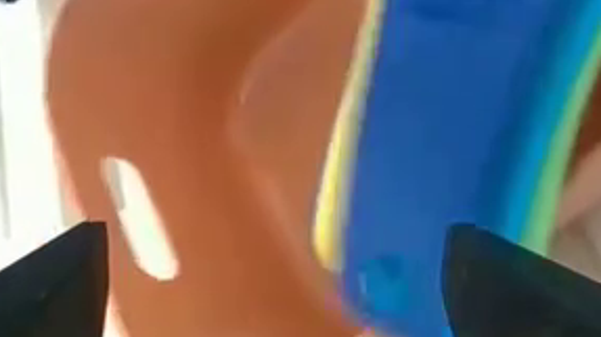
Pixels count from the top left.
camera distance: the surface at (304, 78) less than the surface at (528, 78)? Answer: No.
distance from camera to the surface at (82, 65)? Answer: 0.227 meters.
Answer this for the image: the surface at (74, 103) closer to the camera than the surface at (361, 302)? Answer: No.
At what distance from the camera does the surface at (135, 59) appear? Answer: 0.242 meters.
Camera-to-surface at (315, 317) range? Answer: 0.218 meters.
